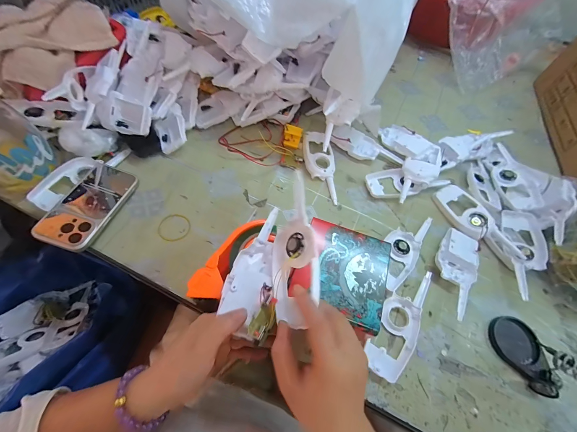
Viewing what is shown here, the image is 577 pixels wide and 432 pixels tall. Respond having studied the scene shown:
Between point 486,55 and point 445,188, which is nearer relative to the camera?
point 445,188

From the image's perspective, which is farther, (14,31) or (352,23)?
(14,31)

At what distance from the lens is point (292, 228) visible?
296mm

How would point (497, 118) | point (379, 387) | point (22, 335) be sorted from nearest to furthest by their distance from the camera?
1. point (379, 387)
2. point (22, 335)
3. point (497, 118)

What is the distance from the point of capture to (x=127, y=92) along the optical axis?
44.5 centimetres

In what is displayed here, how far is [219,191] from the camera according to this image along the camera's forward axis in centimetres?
45.2

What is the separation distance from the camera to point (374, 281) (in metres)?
0.302

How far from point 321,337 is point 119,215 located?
1.204 ft

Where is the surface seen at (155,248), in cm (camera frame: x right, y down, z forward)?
(-20.2, 5.0, 38.5)

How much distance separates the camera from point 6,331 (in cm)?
46.3

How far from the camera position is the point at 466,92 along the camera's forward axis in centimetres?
69.1

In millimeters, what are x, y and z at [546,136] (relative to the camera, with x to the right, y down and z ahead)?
(630, -194, 641)

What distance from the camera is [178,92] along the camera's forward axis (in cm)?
48.1

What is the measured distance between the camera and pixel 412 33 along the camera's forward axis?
30.78 inches

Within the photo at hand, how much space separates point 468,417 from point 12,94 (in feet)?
2.798

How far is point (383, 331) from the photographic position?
14.29 inches

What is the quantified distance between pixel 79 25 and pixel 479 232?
2.476 feet

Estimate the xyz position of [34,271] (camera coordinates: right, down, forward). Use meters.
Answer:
(-0.483, 0.107, 0.475)

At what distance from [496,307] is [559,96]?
2.002 feet

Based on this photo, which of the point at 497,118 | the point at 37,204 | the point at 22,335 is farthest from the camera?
the point at 497,118

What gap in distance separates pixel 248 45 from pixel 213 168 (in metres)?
0.211

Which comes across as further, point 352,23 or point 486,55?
point 486,55

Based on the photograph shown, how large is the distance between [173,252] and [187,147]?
0.704 ft
